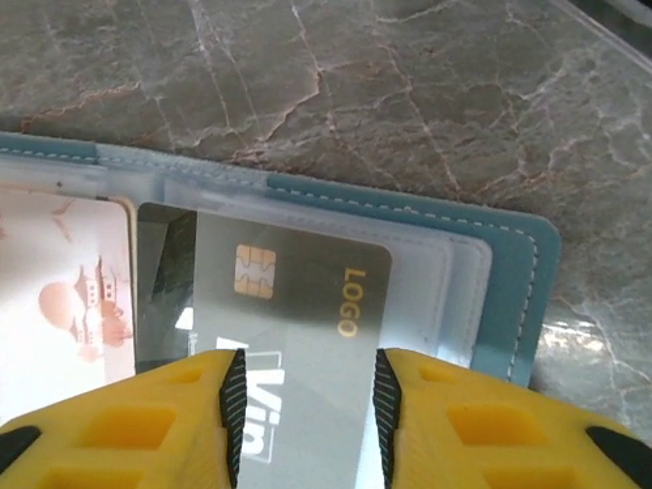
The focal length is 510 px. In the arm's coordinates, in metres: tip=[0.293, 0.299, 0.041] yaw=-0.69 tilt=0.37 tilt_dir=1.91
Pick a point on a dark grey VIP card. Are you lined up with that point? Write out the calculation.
Dark grey VIP card: at (303, 288)
Where the gripper would land: (331, 332)
Error right in the image ≈ -0.006 m
Error up in the image ≈ 0.009 m
Image right, in the arm's axes = (cos(yaw), sin(yaw)) = (cos(-0.69), sin(-0.69)) = (0.771, -0.637)
Image up, in the arm's axes = (-sin(yaw), cos(yaw)) = (0.637, 0.771)
Move = error right × image right + error up × image up = -0.006 × (0.771, -0.637) + 0.009 × (0.637, 0.771) = (0.001, 0.011) m
Target = tip + move = (0.293, 0.299) + (0.001, 0.011) = (0.294, 0.310) m
Distance to move = √(0.001² + 0.011²) = 0.011 m
Lined up (within 0.02 m)? 0.011 < 0.02, so yes
